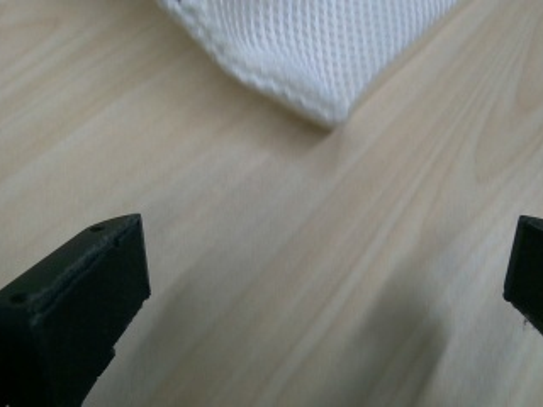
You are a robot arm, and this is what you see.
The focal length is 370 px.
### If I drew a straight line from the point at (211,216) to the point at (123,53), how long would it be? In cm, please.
About 7.9 centimetres.

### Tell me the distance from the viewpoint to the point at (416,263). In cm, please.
About 11.7 centimetres.

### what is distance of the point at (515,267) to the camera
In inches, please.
About 3.3 inches.

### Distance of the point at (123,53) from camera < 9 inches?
Yes.

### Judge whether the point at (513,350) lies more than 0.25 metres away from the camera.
No.

